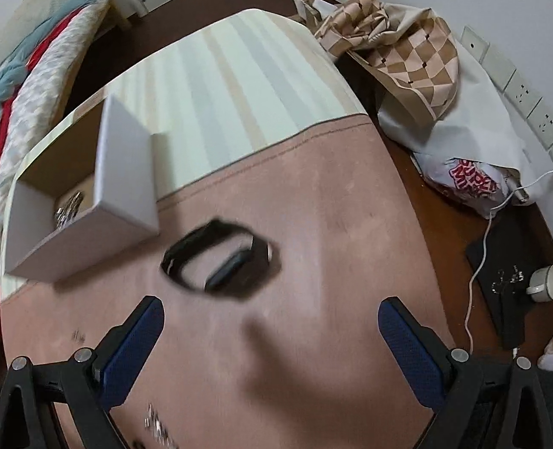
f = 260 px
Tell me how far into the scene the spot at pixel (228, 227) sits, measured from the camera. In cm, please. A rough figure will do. approx. 19 cm
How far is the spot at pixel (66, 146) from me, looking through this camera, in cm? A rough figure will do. approx. 20 cm
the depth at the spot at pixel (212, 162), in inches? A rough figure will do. approx. 9 in
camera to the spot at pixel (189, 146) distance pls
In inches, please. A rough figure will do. approx. 9 in
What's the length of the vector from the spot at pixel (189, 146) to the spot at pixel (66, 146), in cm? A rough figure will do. approx. 14 cm
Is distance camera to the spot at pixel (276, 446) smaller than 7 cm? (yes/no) no
